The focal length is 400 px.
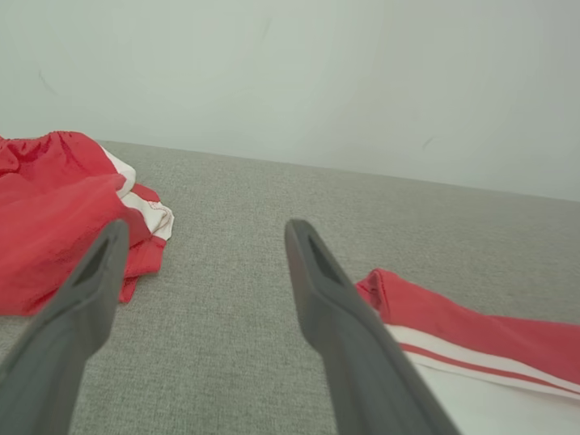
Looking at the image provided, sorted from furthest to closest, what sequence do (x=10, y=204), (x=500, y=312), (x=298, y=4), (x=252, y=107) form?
1. (x=252, y=107)
2. (x=298, y=4)
3. (x=500, y=312)
4. (x=10, y=204)

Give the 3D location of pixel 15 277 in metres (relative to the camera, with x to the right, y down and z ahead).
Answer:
(-0.140, 0.031, 0.176)

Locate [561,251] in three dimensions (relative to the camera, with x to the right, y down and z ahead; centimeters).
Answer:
(22.7, 2.9, 38.0)

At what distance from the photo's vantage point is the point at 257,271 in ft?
0.87

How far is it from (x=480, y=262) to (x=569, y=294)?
0.06 metres

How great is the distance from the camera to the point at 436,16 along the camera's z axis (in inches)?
21.51

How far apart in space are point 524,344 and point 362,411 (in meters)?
0.23

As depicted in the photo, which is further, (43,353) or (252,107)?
(252,107)

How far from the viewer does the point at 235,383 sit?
0.20m

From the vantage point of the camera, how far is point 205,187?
349 millimetres

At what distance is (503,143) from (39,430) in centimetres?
70.0

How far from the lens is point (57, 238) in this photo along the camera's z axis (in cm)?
18.5

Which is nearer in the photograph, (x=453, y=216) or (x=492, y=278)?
(x=492, y=278)

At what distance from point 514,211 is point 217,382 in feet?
1.20

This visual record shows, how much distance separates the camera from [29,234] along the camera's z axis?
0.614 ft

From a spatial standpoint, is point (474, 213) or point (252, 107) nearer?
point (474, 213)

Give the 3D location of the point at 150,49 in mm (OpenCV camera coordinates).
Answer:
(-190, -235, 514)

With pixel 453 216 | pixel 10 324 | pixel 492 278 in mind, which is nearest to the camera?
pixel 10 324

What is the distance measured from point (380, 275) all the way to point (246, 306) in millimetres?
82

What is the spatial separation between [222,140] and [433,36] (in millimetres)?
312

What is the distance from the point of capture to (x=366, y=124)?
605mm

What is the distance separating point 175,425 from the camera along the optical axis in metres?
0.17

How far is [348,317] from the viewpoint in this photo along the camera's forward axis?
0.08 meters
